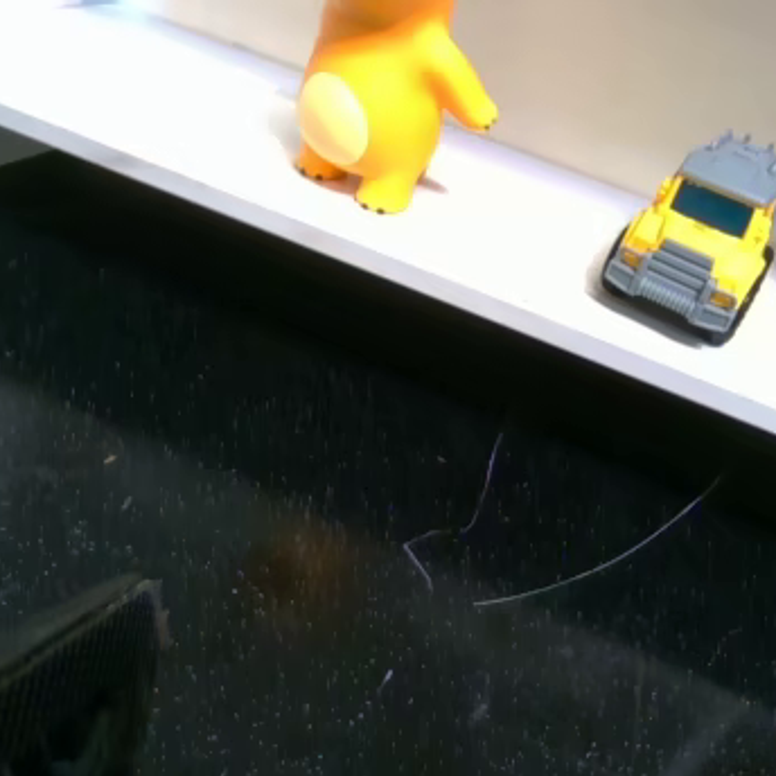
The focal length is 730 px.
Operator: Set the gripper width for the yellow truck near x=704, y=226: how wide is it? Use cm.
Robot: 5.4 cm
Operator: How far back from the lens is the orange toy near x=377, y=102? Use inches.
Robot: 12.0 in
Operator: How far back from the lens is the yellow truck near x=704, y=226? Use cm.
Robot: 29.6 cm
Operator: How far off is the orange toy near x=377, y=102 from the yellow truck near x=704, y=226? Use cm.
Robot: 14.5 cm
